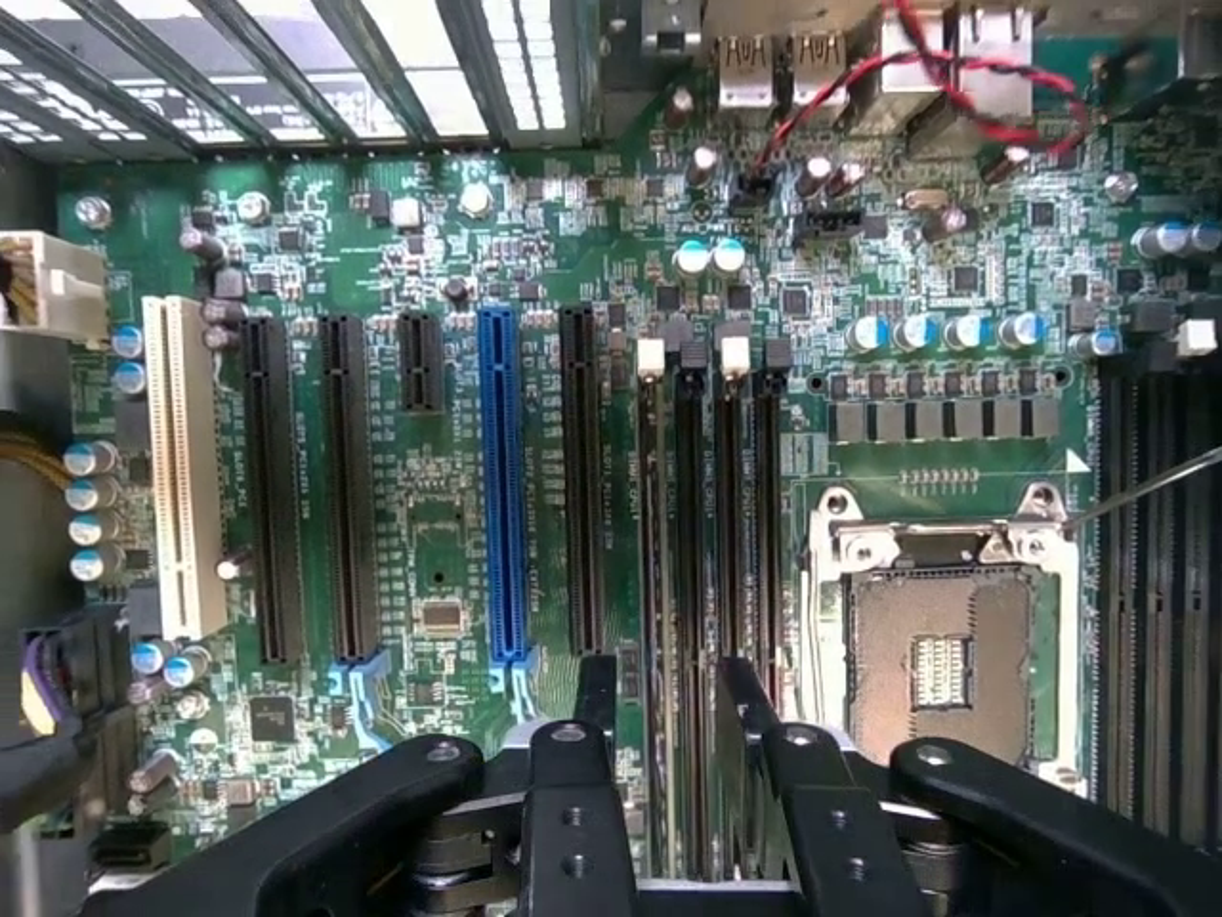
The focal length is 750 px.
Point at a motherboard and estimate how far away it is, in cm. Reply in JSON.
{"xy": [440, 428], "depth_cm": 20.1}
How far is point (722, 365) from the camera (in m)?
0.182
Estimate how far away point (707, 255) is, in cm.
19.8
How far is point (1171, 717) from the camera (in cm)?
20.5
